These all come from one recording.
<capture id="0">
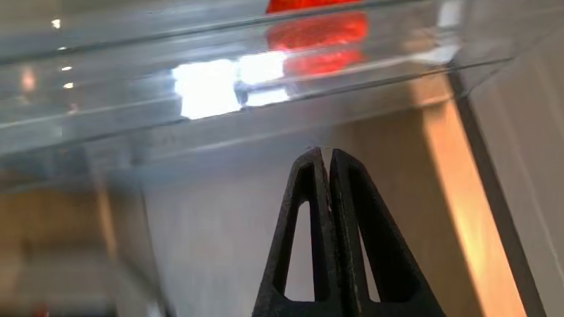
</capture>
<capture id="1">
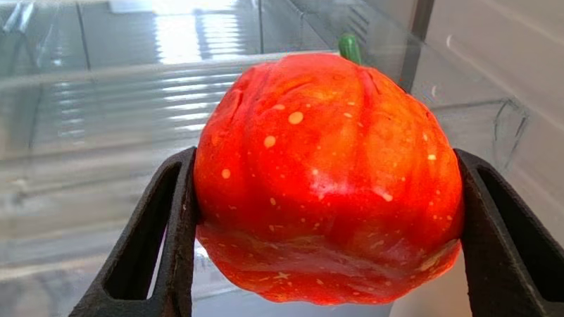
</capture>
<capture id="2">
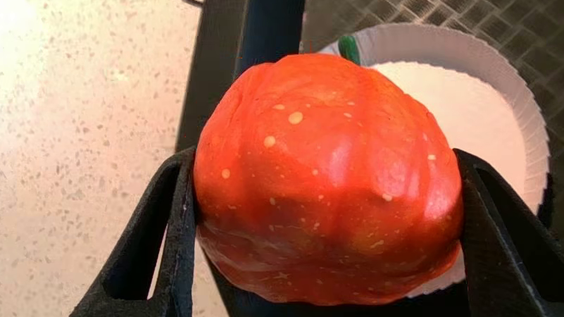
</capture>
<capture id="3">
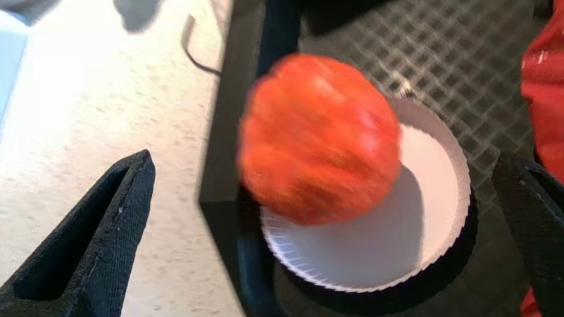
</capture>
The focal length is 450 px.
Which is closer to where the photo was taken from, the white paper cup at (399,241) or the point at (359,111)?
The point at (359,111)
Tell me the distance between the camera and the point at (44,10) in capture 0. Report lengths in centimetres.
Approx. 44.0 cm
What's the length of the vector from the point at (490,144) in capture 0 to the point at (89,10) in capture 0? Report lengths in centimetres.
Approx. 39.4 cm
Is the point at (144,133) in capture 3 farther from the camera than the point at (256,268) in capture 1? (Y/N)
Y
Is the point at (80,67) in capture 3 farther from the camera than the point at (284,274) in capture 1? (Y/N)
Y
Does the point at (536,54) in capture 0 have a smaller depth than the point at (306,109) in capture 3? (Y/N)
N
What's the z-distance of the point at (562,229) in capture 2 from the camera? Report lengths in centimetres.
Approx. 16.7 cm
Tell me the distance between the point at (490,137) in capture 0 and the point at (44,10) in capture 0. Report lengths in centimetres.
Approx. 42.9 cm
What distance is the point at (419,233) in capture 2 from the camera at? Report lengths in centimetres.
Approx. 9.6 cm
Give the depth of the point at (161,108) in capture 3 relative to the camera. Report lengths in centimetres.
Approx. 36.2 cm
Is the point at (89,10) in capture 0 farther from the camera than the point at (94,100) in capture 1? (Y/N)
N
